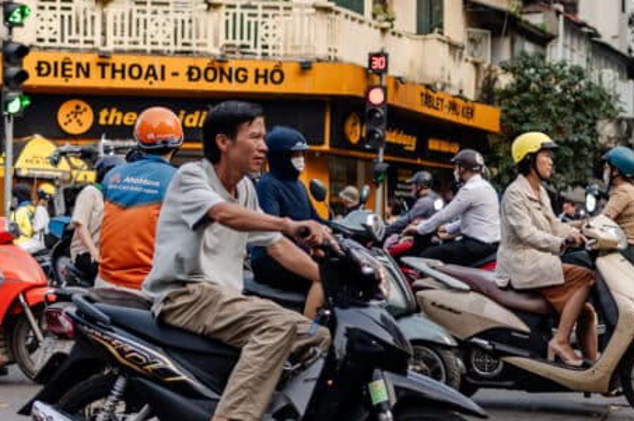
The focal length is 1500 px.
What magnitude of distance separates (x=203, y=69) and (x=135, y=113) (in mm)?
1632

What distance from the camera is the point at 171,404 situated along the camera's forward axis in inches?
219

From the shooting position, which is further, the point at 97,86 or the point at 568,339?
the point at 97,86

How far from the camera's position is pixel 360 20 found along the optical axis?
28001mm

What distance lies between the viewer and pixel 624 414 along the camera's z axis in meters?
9.62

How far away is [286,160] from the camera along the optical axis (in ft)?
27.7

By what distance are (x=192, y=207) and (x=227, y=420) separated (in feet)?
2.59

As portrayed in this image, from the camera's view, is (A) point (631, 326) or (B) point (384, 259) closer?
(B) point (384, 259)

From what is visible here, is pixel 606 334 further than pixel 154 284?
Yes

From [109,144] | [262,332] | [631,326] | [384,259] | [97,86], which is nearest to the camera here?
[262,332]

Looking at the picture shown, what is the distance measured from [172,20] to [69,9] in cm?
177

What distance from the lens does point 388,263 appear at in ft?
24.8

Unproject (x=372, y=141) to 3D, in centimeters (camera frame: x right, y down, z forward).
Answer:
(87, -106, 2312)

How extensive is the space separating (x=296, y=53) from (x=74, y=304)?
69.5ft

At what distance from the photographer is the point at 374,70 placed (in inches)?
1080

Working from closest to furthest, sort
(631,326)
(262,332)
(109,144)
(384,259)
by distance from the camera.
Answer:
(262,332) < (384,259) < (631,326) < (109,144)

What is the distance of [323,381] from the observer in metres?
5.23

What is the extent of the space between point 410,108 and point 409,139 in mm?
2121

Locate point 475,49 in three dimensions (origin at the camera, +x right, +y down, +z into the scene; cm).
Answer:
(388, -395, 3658)

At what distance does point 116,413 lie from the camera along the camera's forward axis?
5776mm

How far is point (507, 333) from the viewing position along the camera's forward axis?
31.6 feet

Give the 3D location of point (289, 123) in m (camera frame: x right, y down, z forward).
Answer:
(-0.50, -1.57, 27.31)

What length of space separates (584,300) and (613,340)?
1.50 ft
